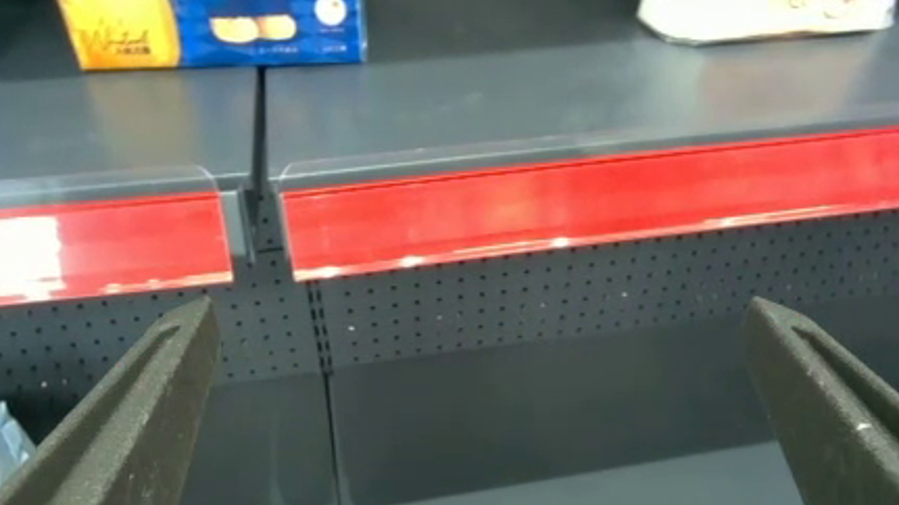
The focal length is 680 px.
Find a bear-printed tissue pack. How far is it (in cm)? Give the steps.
Pixel: (153, 13)
Endpoints: (63, 15), (361, 15)
Apparent size = 361 - 63 = 298 px
Real size ~ 15.8 cm
Distance = focal length * real size / apparent size = 680 * 15.8 / 298 = 36.1 cm
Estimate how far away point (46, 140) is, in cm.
31.4
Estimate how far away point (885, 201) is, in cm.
34.3
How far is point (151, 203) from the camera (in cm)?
28.2
